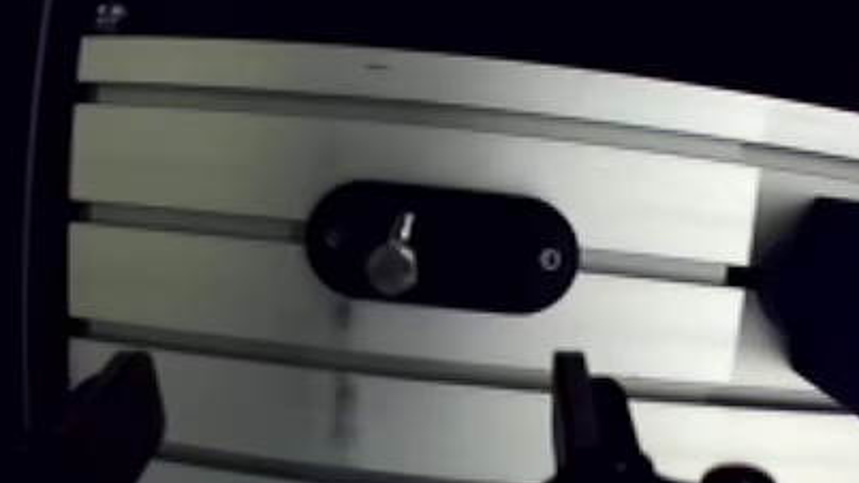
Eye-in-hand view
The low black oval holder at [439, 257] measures 0.04 m across.
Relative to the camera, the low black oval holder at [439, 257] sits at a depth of 0.31 m.
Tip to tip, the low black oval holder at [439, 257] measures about 0.10 m.
